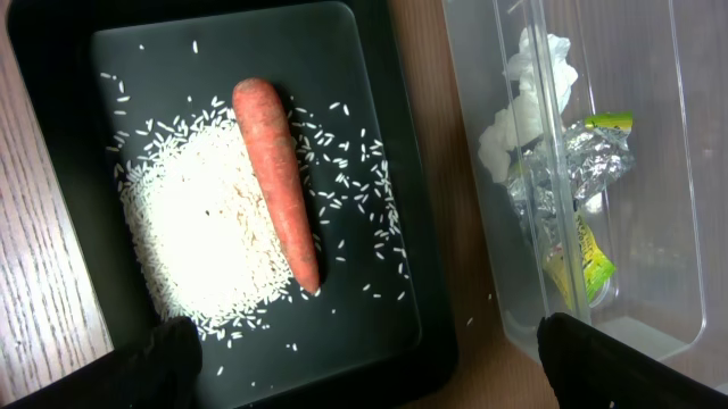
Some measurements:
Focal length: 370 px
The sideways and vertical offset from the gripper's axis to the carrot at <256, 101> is 6.4 centimeters to the left and 3.2 centimeters up.
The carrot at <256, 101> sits 16.6 centimeters from the gripper's fingertips.
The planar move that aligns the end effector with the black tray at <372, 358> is 0.5 centimeters to the right and 14.4 centimeters down.
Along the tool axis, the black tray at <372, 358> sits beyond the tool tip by 12.0 centimeters.
